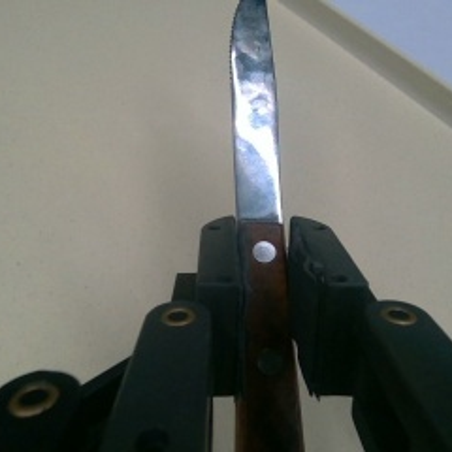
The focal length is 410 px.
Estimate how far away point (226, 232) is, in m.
0.097
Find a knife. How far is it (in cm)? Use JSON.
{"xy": [268, 402], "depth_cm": 7.9}
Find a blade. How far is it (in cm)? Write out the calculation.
Location: (257, 172)
Edges: (234, 113), (275, 111)
Apparent size = sqrt((275 - 234)^2 + (113 - 111)^2) = 41 px
Physical size ≈ 1.1 cm
Distance from the camera = focal length * physical size / apparent size = 410 * 1.1 / 41 = 11.0 cm
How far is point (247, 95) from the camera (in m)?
0.107
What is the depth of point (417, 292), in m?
0.154
